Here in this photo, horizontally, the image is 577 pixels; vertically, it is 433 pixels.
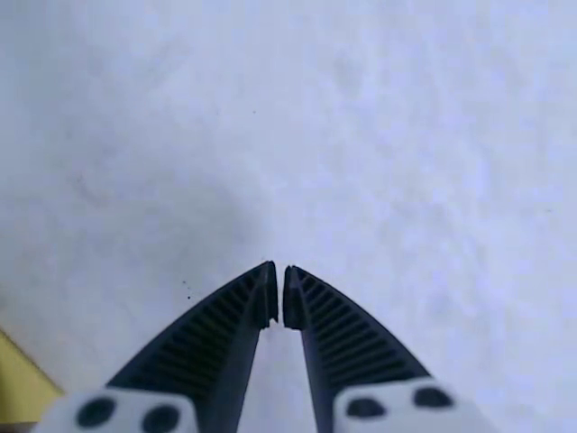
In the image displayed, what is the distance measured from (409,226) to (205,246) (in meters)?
0.073

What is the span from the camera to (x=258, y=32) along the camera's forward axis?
0.400 feet

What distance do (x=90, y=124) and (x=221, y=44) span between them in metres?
0.053

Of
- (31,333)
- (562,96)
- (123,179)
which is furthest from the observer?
(31,333)

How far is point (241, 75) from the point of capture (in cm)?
12.7

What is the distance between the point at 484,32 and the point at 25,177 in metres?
0.159

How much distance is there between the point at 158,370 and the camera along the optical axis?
85mm

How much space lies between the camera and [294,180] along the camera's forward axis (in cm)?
13.7

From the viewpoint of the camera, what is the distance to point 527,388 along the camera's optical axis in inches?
6.14

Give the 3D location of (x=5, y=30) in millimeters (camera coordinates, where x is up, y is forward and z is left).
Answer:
(60, 129, 94)

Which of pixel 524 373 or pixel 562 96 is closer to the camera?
pixel 562 96

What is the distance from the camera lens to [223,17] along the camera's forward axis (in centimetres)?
12.1

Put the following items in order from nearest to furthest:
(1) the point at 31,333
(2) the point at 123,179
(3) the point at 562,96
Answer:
1. (3) the point at 562,96
2. (2) the point at 123,179
3. (1) the point at 31,333

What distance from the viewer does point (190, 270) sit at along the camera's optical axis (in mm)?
153

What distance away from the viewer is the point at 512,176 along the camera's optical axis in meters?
0.129

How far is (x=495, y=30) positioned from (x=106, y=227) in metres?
0.143

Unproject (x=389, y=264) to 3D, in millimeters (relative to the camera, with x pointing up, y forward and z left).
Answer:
(-17, 144, -32)

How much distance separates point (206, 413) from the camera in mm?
77

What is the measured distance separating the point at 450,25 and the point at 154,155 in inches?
3.96

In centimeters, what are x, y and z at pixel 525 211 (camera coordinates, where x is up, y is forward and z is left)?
(0.2, 13.2, -7.4)

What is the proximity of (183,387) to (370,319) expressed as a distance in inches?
1.83

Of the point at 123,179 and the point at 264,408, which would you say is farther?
the point at 264,408

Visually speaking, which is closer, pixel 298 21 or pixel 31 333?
pixel 298 21
